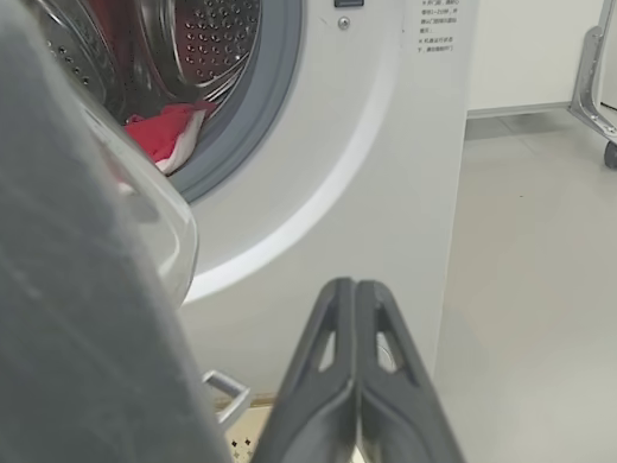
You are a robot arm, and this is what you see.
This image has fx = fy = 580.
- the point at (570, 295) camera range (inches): 29.4
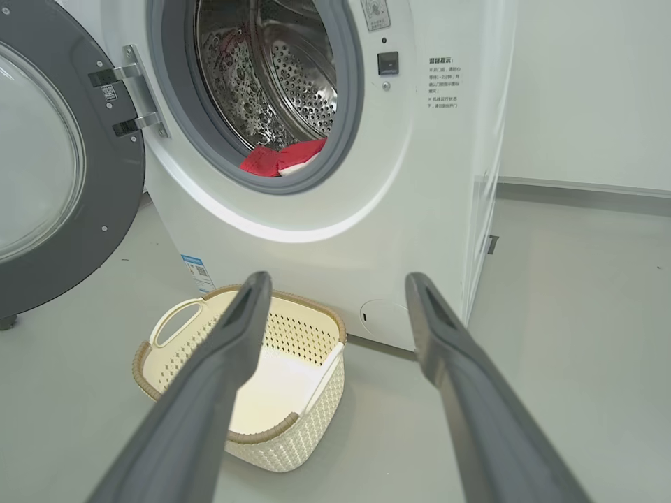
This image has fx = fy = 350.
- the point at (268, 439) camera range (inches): 13.9
